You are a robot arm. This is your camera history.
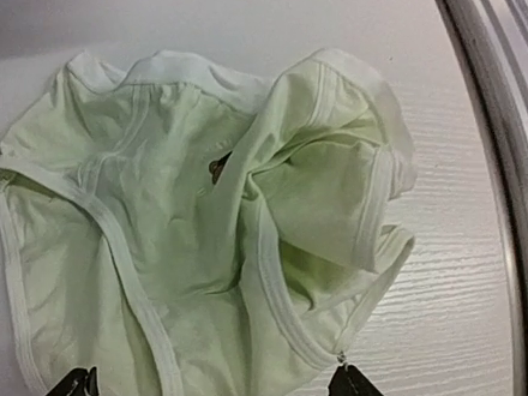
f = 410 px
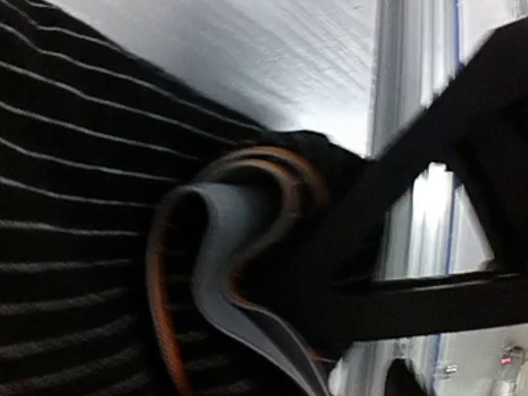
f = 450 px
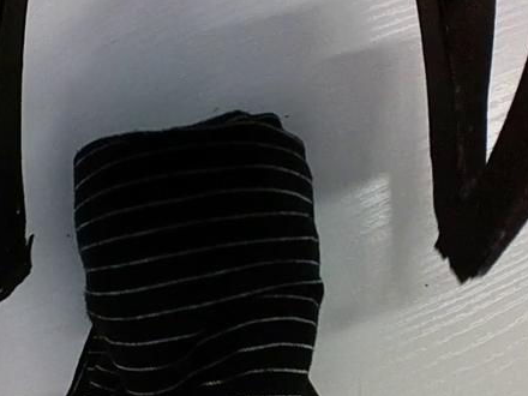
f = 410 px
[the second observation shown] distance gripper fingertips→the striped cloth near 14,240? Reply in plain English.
Distance from the fingertips to the striped cloth near 14,240: 2.7 in.
